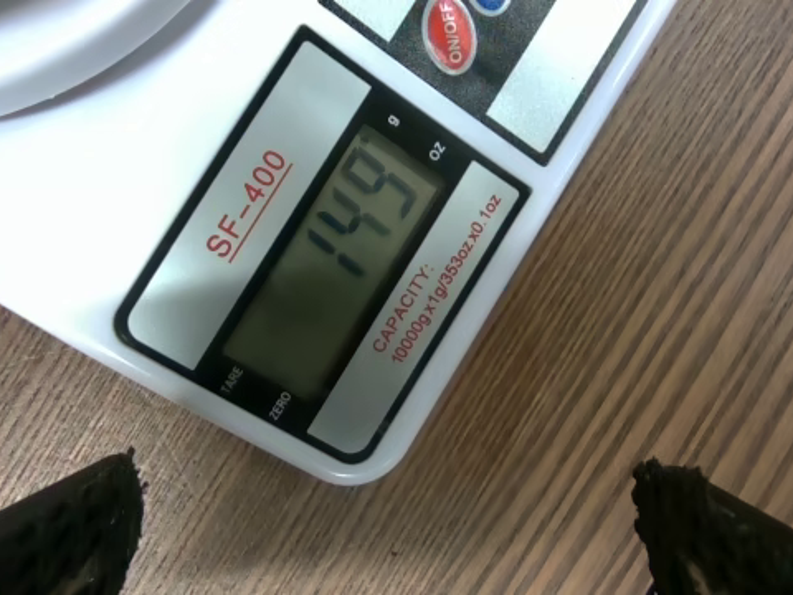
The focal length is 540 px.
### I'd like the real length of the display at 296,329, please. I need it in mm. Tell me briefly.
That's around 51 mm.

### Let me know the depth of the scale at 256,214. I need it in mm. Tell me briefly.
Estimated at 101 mm.

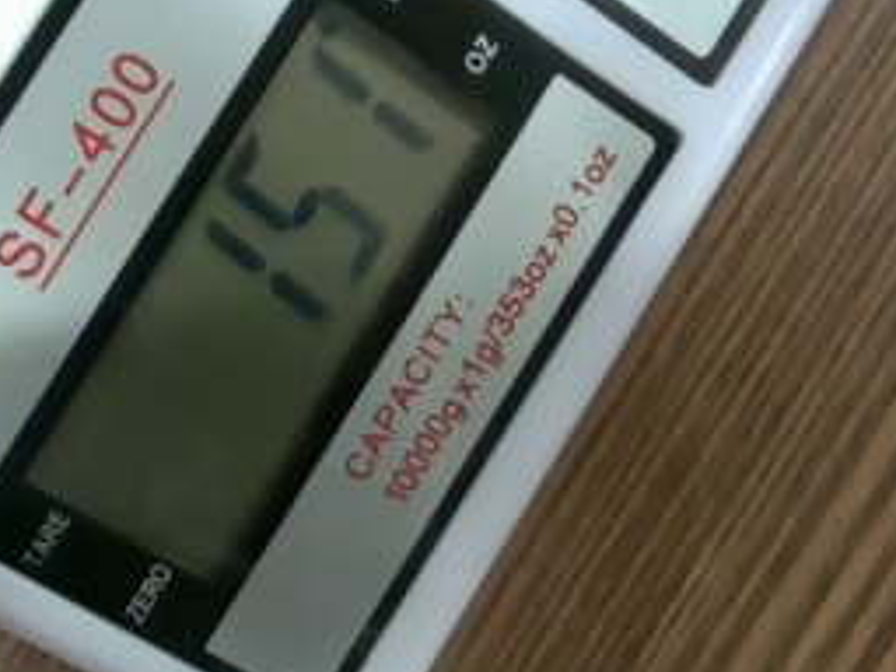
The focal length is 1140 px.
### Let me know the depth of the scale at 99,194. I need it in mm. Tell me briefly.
Estimated at 101 mm.

